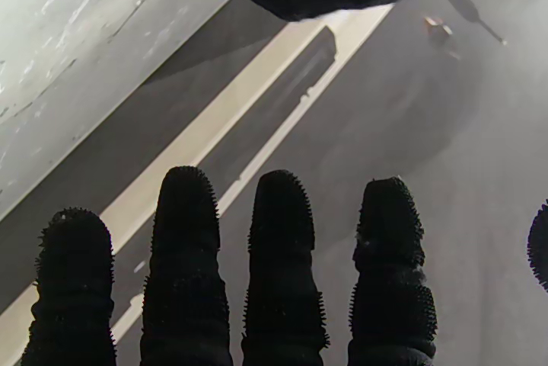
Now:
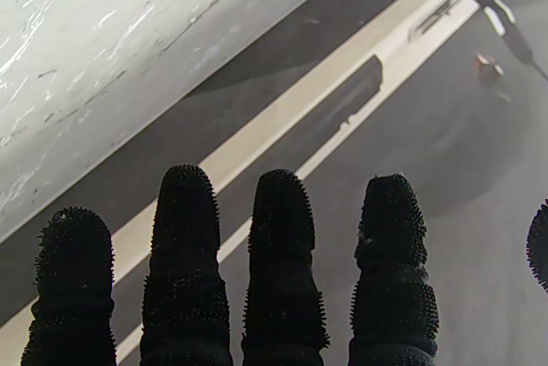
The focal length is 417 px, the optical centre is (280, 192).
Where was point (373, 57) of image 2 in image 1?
[325, 28]
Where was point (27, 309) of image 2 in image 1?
[14, 311]
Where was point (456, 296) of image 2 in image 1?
[428, 250]
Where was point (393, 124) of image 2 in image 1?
[352, 92]
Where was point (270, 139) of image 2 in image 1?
[233, 119]
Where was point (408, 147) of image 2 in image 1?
[368, 113]
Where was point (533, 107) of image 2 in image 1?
[483, 63]
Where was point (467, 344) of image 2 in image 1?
[444, 293]
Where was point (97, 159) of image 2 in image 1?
[60, 155]
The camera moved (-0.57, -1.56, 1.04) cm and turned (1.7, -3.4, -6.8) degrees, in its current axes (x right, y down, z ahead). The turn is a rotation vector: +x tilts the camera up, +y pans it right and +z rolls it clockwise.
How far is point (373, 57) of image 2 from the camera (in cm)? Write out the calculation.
In image 1: (325, 28)
Lens distortion: small
Corrected for the turn = (325, 28) rotated by (-1.7, 3.4, 6.8) degrees = (368, 49)
Shift in y = 49 - 57 = -8 px, too small to triangulate
Depth by eye ≈ 62.7 cm
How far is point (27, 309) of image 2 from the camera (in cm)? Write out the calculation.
In image 1: (14, 311)
Lens distortion: small
Corrected for the turn = (14, 311) rotated by (-1.7, 3.4, 6.8) degrees = (33, 290)
Shift in y = 290 - 309 = -19 px
Pixels from centre = 290 - 192 = 98 px
Depth = (focal length · move down - pixels from centre · move ahead) / shift = (417 · (-1.56) - 98 · 1.04) / (-19) = (-650.52 - 101.92) / (-19) = -752.44 / (-19) = 39.6 cm
